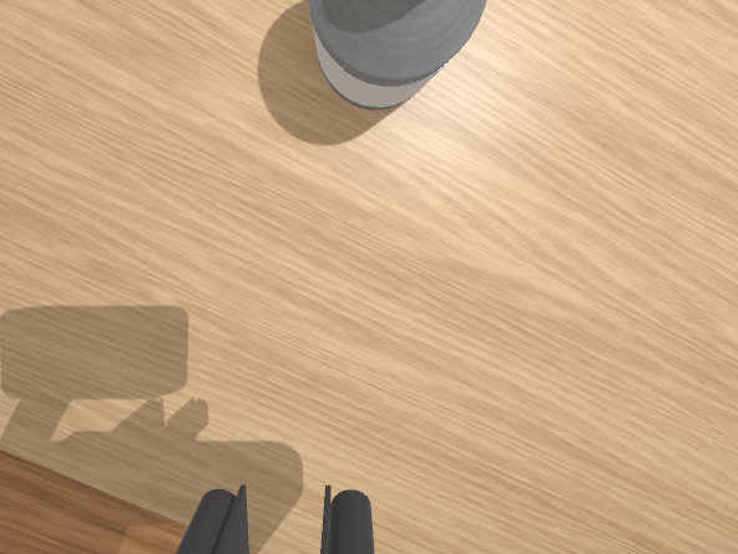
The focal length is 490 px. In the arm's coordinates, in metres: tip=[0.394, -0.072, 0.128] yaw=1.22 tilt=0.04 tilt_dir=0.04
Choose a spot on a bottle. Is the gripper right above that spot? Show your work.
Bottle: pixel (388, 45)
Where the gripper would land: (324, 266)
Offset right in the image ≈ 0.027 m
Offset up in the image ≈ 0.097 m
Image right, in the arm's axes = (cos(yaw), sin(yaw)) = (cos(1.22), sin(1.22)) = (0.344, 0.939)
Image up, in the arm's axes = (-sin(yaw), cos(yaw)) = (-0.939, 0.344)
Move = offset right × image right + offset up × image up = 0.027 × (0.344, 0.939) + 0.097 × (-0.939, 0.344) = (-0.082, 0.059) m
New position = tip + move = (0.394, -0.072) + (-0.082, 0.059) = (0.312, -0.013) m
Distance to move = √((-0.082)² + 0.059²) = 0.101 m
Lined up (within 0.02 m)? 0.101 ≥ 0.02, so no
